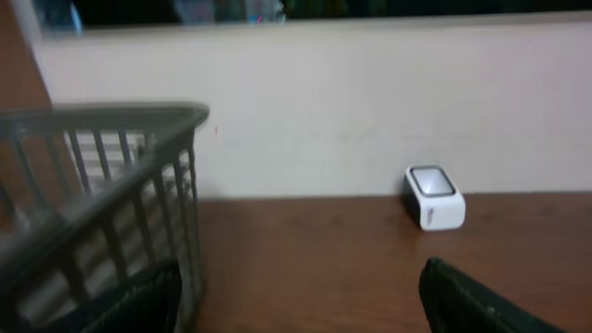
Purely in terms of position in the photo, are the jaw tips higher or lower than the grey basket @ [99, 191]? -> Lower.
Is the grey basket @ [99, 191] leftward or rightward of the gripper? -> Left.
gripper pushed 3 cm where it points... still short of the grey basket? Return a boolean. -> True
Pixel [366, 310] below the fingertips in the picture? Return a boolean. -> True.
